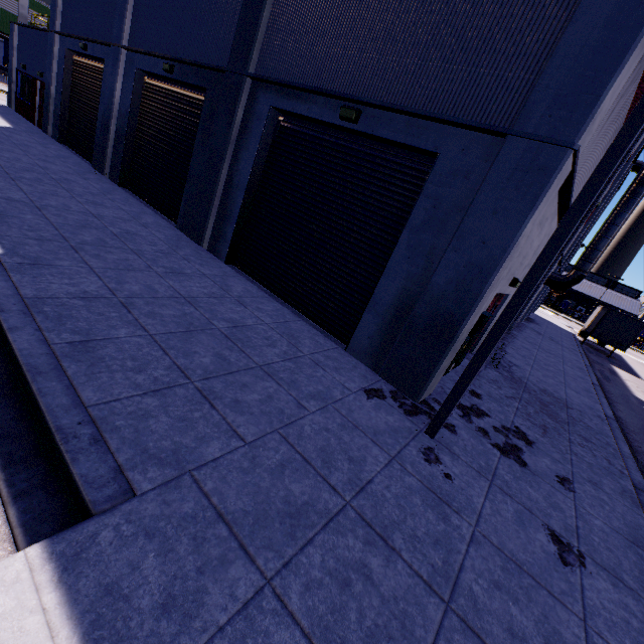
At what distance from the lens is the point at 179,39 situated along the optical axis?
1057 cm

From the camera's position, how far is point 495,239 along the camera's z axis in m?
5.43

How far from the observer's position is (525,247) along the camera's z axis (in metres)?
7.75

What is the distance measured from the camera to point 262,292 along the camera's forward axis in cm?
873

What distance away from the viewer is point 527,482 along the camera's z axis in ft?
17.9

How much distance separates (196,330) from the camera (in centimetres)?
569

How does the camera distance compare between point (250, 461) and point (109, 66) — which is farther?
point (109, 66)

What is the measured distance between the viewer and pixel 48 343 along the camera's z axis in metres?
4.05

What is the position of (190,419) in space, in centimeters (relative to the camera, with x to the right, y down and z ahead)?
(-157, 116, 386)

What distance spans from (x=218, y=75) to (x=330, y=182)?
533 centimetres

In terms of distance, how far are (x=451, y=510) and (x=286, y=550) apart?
7.84 ft

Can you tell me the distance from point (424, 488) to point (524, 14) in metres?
7.46

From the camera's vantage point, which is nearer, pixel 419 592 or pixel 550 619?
pixel 419 592

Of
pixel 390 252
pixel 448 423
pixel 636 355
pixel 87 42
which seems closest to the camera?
pixel 448 423

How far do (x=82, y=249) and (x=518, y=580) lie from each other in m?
9.13

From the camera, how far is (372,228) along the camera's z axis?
734cm

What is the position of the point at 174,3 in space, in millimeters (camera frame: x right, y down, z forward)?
(-4850, -10478, 10594)

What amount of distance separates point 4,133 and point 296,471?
64.6 feet

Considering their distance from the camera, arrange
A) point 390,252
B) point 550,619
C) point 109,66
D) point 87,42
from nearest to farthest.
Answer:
point 550,619
point 390,252
point 109,66
point 87,42

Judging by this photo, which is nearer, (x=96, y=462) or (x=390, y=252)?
(x=96, y=462)

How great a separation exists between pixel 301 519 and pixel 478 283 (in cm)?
463

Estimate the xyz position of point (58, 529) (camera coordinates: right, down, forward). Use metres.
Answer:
(-2.11, 1.67, 2.58)

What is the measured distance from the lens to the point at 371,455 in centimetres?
454
